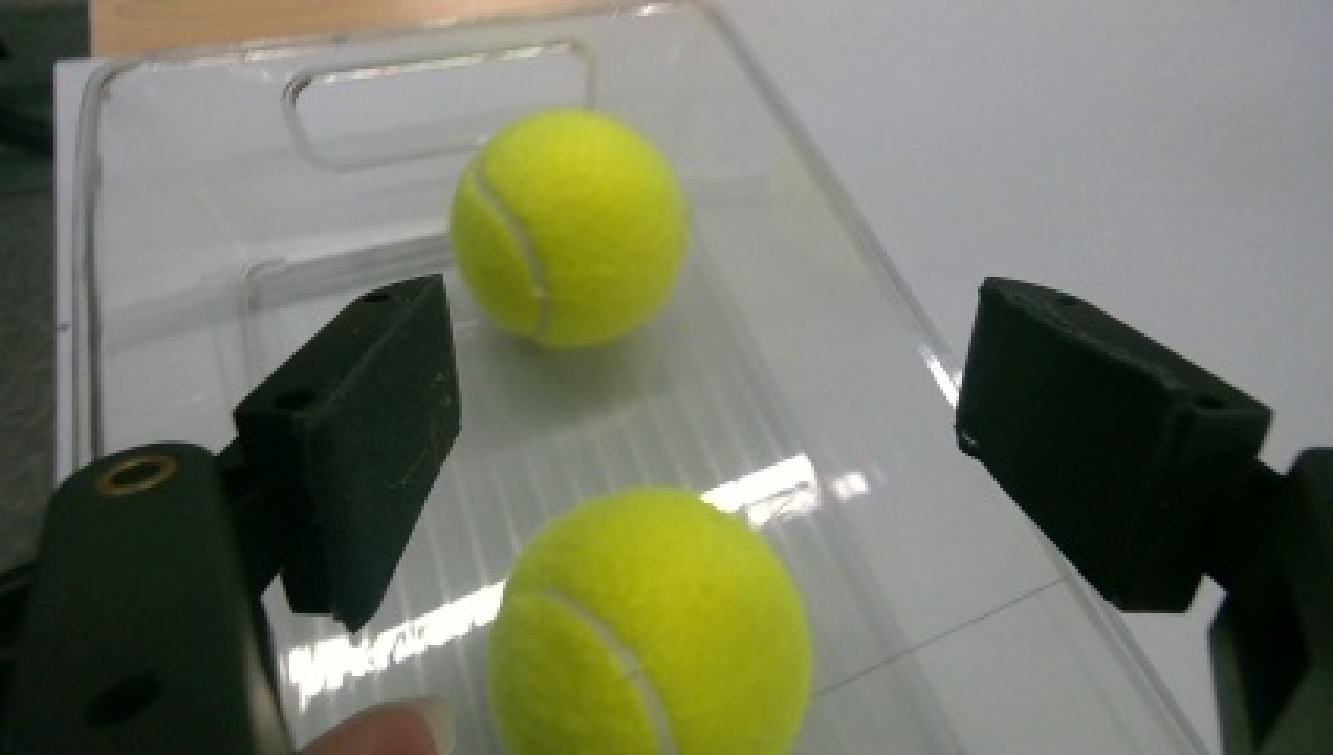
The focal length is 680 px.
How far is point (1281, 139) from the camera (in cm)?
33.5
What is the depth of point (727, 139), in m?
0.282
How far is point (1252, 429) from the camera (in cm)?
7.0
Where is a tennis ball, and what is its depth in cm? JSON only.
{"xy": [649, 649], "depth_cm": 11.7}
